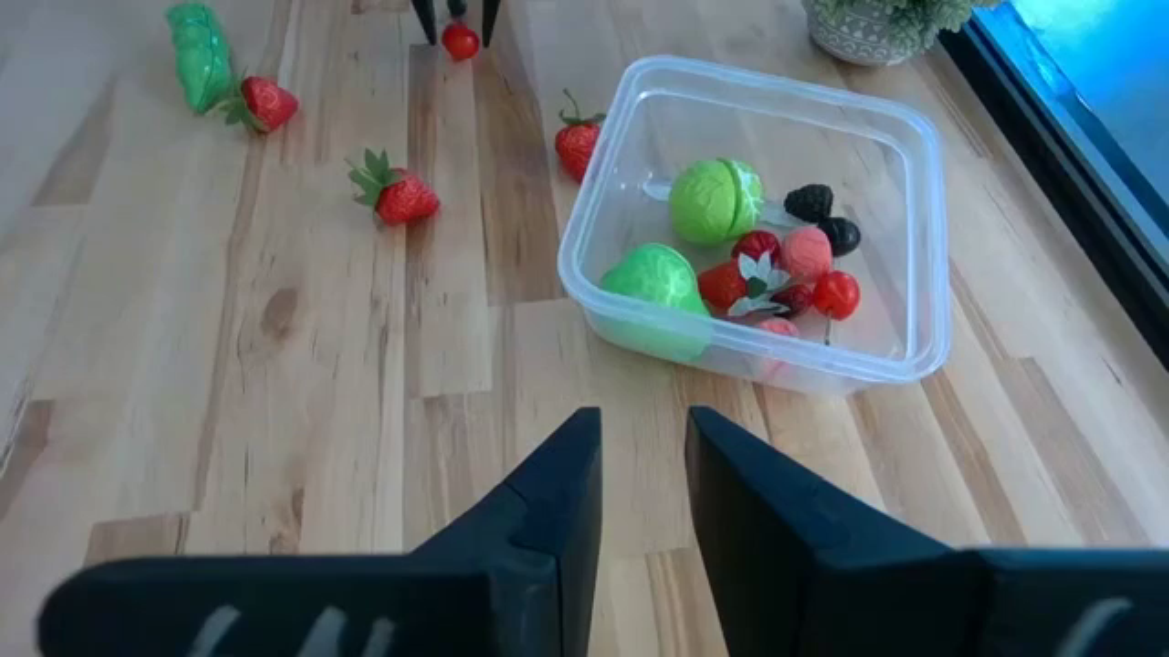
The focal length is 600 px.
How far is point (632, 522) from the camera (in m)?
0.27
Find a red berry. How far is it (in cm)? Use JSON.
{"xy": [837, 291], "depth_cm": 31.1}
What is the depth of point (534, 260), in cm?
32.9
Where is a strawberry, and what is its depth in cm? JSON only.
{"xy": [399, 198], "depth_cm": 32.8}
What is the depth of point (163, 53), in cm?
38.8
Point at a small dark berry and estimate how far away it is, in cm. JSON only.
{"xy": [810, 201], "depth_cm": 33.7}
